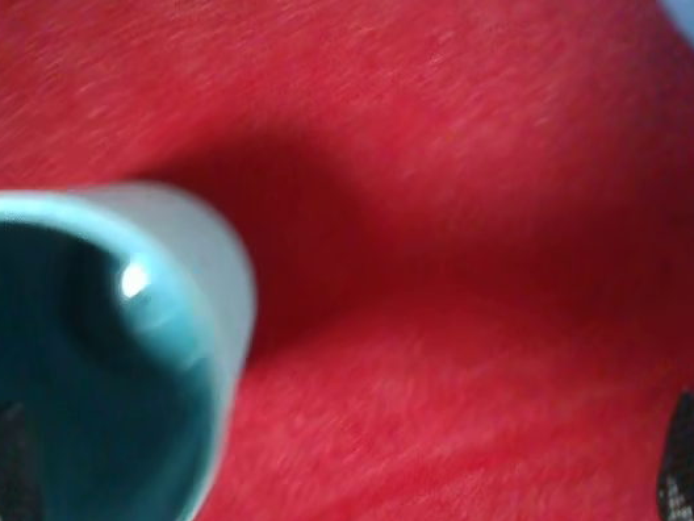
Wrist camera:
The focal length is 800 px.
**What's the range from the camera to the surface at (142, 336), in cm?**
23.7 cm

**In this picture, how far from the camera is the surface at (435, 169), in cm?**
24.1 cm

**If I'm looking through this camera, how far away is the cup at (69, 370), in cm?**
22.6 cm

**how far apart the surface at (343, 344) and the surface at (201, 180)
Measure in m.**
0.066 m

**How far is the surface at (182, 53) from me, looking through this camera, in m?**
0.230 m

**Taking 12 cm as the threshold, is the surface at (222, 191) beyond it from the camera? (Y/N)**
Y

